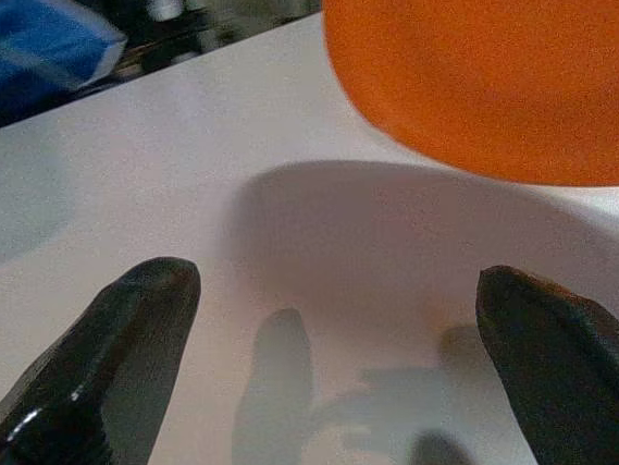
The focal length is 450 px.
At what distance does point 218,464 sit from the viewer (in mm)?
112

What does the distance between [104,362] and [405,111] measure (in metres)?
0.204

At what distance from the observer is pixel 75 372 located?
0.060 meters

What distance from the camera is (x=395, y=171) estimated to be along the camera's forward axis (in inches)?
8.36

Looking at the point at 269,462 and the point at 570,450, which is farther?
the point at 269,462

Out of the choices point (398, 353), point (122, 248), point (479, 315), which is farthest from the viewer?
point (122, 248)

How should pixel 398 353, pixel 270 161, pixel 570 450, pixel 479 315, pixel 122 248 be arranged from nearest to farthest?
pixel 570 450 → pixel 479 315 → pixel 398 353 → pixel 122 248 → pixel 270 161

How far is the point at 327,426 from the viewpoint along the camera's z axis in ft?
0.382

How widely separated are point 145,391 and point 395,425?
6.9 cm

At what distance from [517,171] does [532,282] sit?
0.122m

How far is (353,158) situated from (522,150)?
0.258 ft

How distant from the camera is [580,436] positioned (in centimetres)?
6.8

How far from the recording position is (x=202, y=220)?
0.687 feet

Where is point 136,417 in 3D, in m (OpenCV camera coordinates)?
(-0.027, 0.029, 0.069)

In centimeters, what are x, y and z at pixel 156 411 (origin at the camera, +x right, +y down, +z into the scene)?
(-2.7, 3.1, 7.7)

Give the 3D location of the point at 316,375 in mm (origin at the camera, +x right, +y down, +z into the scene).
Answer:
(2, 42, 129)

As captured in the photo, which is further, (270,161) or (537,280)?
(270,161)

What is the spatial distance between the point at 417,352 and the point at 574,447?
0.060 m

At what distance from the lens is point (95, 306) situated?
0.244 feet

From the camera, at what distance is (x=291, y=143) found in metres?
0.260

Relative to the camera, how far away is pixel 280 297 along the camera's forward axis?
0.515ft

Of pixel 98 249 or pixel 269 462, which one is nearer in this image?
pixel 269 462

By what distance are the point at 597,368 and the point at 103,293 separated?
0.266 ft
